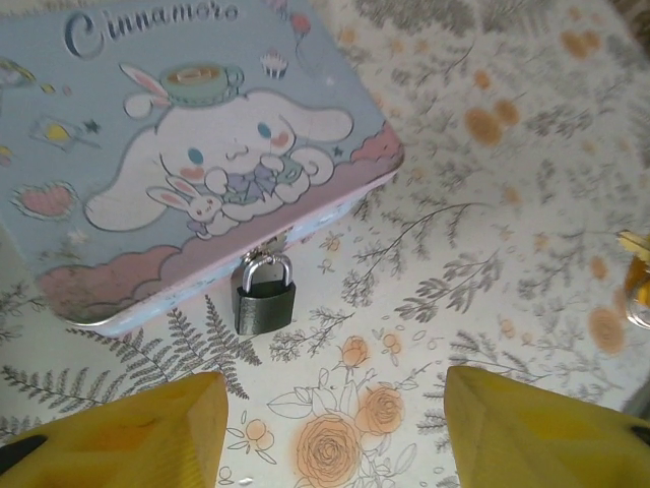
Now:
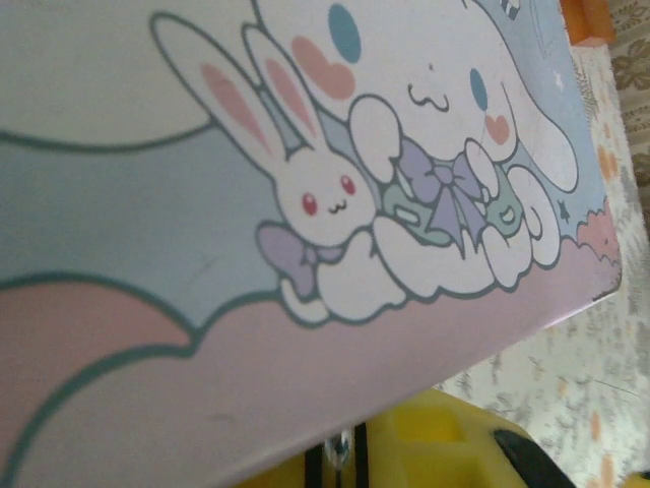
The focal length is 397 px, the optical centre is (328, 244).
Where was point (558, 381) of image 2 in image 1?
[535, 238]
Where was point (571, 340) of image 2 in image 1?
[548, 205]
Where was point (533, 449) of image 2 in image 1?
on the gripper
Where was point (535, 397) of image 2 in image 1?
[507, 252]
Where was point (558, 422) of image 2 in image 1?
[541, 268]
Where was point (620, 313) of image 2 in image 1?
[626, 171]
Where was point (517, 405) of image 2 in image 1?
[484, 259]
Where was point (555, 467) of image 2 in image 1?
on the gripper
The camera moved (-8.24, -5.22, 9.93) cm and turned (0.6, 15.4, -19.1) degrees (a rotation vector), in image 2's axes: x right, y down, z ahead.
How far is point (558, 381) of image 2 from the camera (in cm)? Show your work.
Match in image 1: (535, 238)
Lens distortion: small
With the camera's turn undone = (535, 238) rotated by (-0.6, -15.4, 19.1) degrees = (406, 288)
Shift in x = 406 − 558 = -152 px
Pixels from centre = 406 − 328 = 78 px
Depth = (focal length × move right − pixels from centre × move ahead) ÷ shift = (397 × (-8.24) − 78 × 9.93) ÷ (-152) = (-3271.28 − 774.54) ÷ (-152) = -4045.82 ÷ (-152) = 26.6 cm
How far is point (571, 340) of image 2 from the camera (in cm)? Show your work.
Match in image 1: (548, 205)
Lens distortion: small
With the camera's turn undone = (548, 205) rotated by (-0.6, -15.4, 19.1) degrees = (425, 263)
Shift in x = 425 − 571 = -146 px
Pixels from centre = 425 − 328 = 97 px
Depth = (focal length × move right − pixels from centre × move ahead) ÷ shift = (397 × (-8.24) − 97 × 9.93) ÷ (-146) = (-3271.28 − 963.21) ÷ (-146) = -4234.49 ÷ (-146) = 29.0 cm
